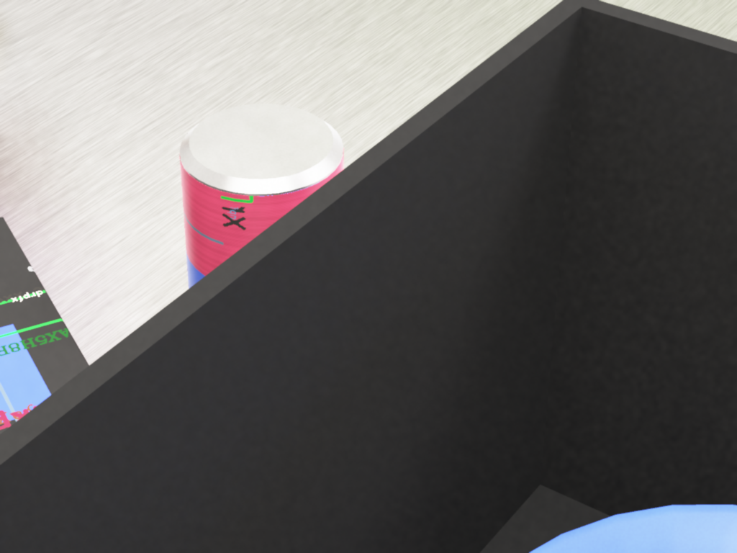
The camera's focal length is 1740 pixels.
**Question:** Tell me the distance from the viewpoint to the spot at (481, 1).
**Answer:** 42 inches.

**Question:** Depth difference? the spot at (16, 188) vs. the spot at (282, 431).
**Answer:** 15 inches.

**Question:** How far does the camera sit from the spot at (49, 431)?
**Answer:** 16 inches.

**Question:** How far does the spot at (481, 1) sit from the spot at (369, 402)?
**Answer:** 22 inches.

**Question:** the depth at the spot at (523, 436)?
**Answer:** 27 inches.

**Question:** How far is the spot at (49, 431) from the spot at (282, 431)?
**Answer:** 4 inches.

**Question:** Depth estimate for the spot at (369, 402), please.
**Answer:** 22 inches.

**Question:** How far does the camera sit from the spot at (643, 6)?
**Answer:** 42 inches.

